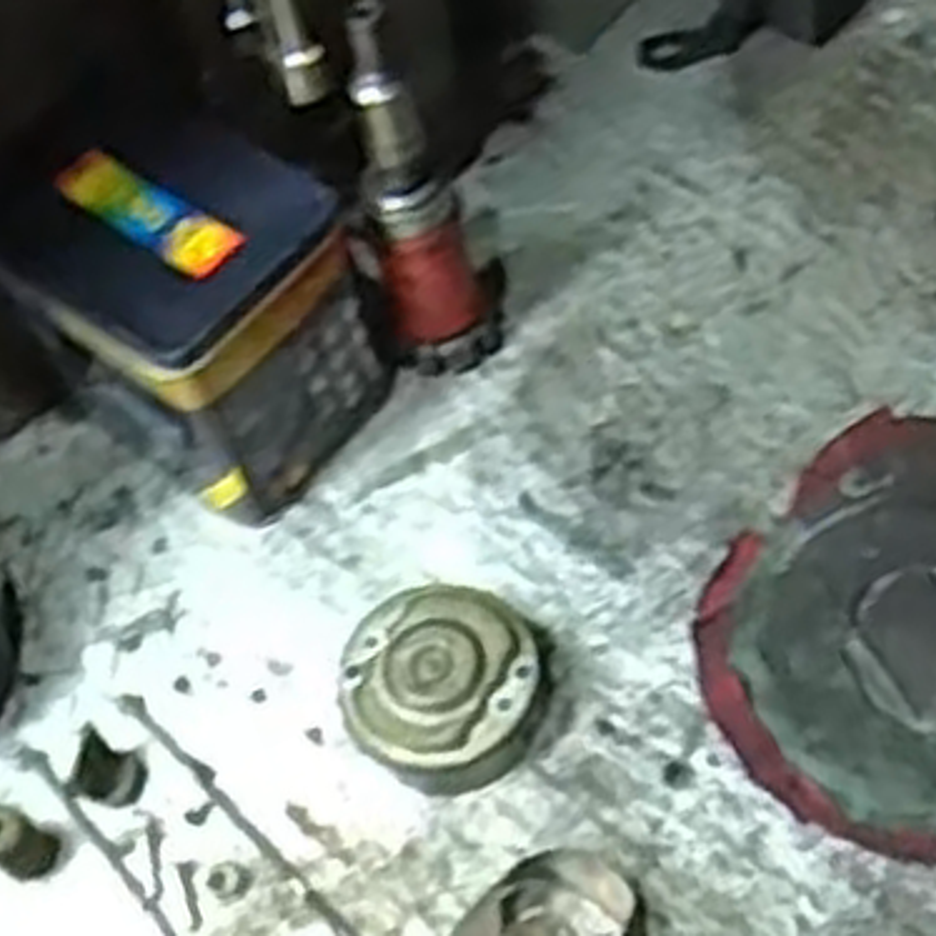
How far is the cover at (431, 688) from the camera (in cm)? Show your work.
Endpoints: (338, 688), (550, 688)
Physical size ≈ 8.0 cm
Size in the image = 550 − 338 = 212 px
Focal length ≈ 1720 px
Distance from the camera = focal length × physical size / size in the image = 1720 × 8.0 / 212 = 64.9 cm
